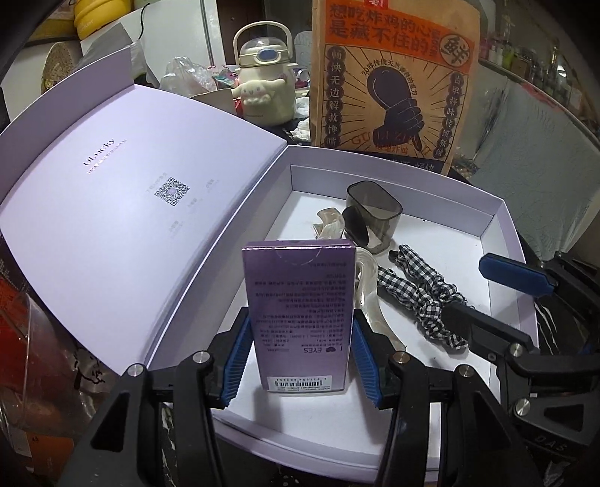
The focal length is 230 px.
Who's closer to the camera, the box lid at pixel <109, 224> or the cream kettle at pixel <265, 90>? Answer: box lid
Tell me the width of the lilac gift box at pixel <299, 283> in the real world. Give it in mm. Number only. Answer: 48
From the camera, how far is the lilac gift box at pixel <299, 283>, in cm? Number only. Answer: 10.0
